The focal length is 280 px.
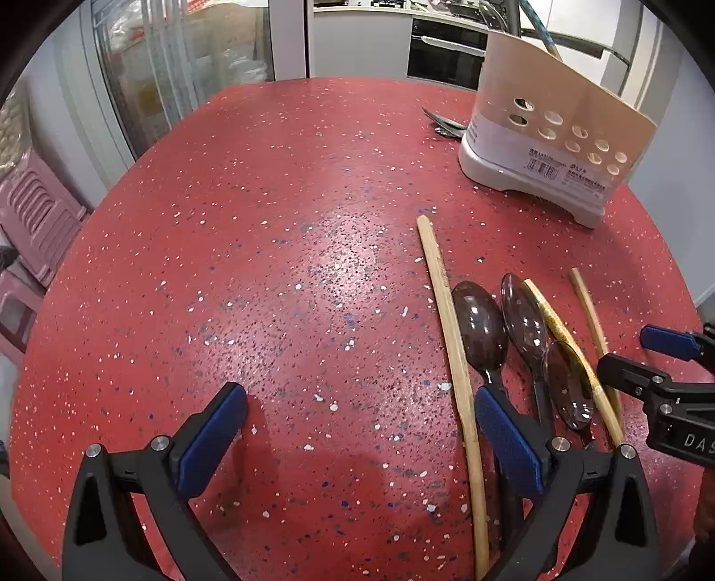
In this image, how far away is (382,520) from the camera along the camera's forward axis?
9.0 cm

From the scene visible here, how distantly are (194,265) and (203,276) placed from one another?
14 millimetres

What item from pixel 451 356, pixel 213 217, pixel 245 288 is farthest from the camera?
pixel 213 217

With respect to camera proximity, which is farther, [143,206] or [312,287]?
[143,206]

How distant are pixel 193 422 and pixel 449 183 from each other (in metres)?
0.228

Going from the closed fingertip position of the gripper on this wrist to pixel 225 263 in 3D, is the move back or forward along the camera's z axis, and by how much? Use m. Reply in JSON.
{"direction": "forward", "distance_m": 0.023}

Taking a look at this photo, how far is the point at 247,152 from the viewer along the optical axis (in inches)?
8.79

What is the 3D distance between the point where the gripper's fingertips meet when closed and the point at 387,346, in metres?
0.020

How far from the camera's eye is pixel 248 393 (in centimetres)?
11.6

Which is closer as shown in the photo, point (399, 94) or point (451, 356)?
point (451, 356)

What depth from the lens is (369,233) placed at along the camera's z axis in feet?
0.549

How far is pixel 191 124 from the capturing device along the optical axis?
0.946 feet

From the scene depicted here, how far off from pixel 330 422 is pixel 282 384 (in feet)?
0.091

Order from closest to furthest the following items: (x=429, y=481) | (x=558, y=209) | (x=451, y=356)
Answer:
1. (x=429, y=481)
2. (x=451, y=356)
3. (x=558, y=209)

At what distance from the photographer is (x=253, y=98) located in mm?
330

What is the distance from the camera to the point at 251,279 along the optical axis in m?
0.148

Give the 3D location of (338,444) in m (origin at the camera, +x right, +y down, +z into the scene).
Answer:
(-0.009, 0.059, 0.107)

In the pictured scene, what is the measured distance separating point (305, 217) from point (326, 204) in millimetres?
19

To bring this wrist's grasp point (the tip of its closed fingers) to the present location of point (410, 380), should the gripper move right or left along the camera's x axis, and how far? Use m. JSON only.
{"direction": "right", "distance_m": 0.023}

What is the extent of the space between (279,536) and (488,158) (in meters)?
0.278

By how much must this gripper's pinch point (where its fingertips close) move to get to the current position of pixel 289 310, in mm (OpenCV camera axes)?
(-36, -32, 8)

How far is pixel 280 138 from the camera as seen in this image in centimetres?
23.7

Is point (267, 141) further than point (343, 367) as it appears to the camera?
Yes

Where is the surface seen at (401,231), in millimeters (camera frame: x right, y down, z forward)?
(26, -47, 169)

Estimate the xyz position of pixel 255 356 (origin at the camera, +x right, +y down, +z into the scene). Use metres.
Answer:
(-0.051, 0.025, 0.125)

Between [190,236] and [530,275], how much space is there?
236 mm

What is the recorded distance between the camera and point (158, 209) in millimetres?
184
